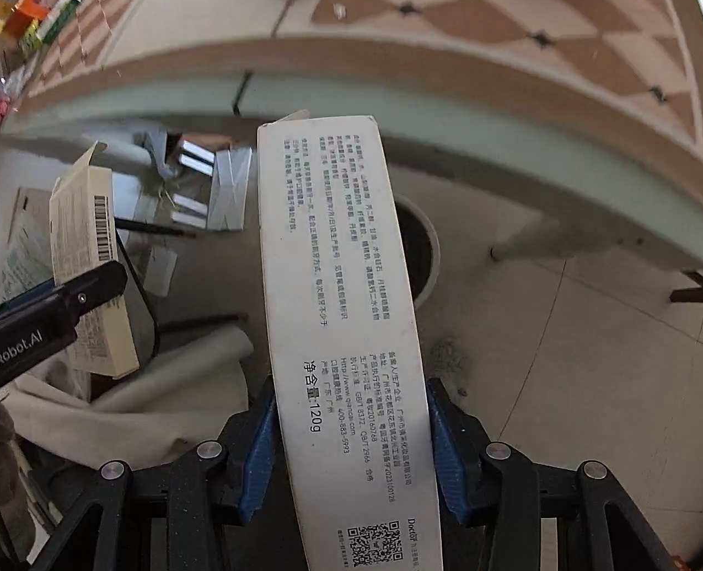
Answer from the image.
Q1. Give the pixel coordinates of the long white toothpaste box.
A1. (344, 331)

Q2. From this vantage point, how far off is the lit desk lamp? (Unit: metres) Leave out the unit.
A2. No lit desk lamp in this image.

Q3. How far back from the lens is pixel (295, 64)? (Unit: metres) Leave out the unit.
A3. 0.171

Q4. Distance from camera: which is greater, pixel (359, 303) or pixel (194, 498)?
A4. pixel (359, 303)

